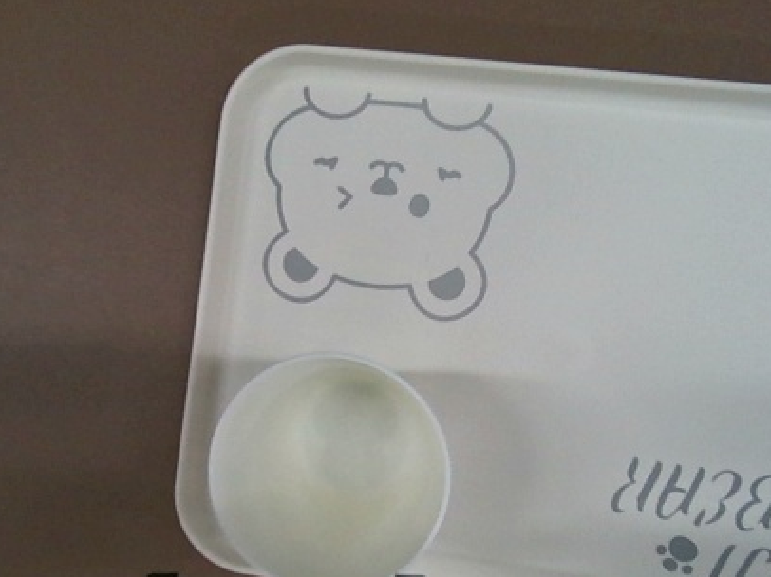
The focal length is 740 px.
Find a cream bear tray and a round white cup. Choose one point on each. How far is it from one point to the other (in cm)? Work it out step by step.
Cream bear tray: at (648, 287), depth ≈ 29.5 cm
Round white cup: at (331, 465), depth ≈ 31.4 cm
Offset in the image plane ≈ 14.7 cm
Depth offset = 31.4 - 29.5 = 1.9 cm
Total distance = sqrt(offset in the image plane^2 + depth offset^2) = sqrt(14.7^2 + 1.9^2) = 14.8 cm
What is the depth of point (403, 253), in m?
0.308
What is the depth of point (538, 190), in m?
0.299
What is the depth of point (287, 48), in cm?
30.0
